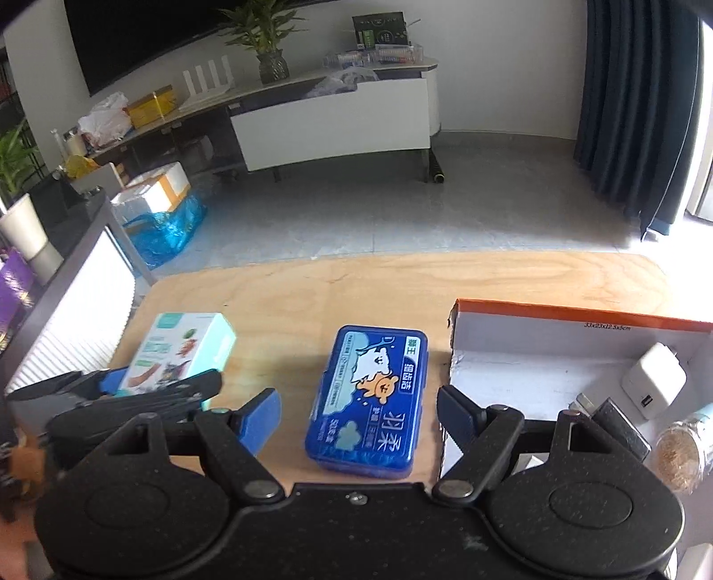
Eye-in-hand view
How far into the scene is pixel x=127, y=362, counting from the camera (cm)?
26.4 cm.
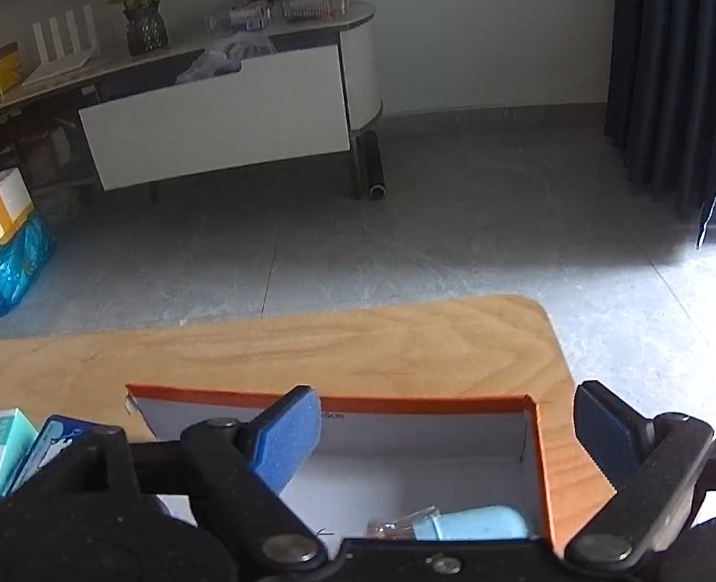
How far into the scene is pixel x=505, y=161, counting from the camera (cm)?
134.3 cm.
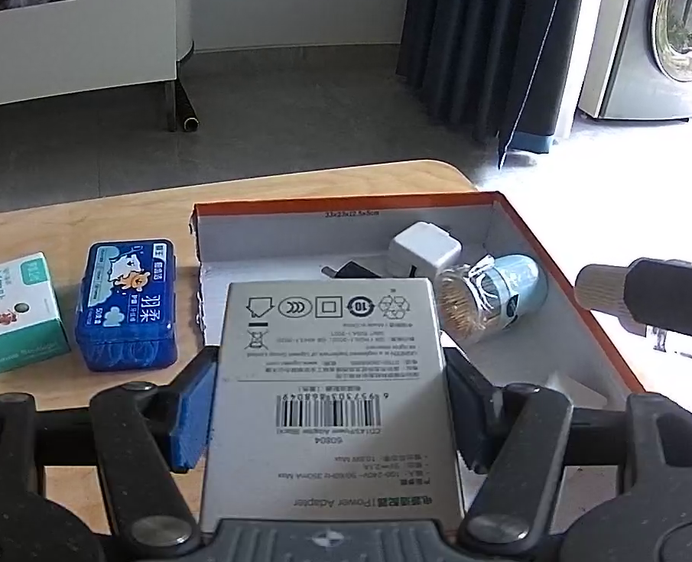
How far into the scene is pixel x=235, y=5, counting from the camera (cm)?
146.1 cm.
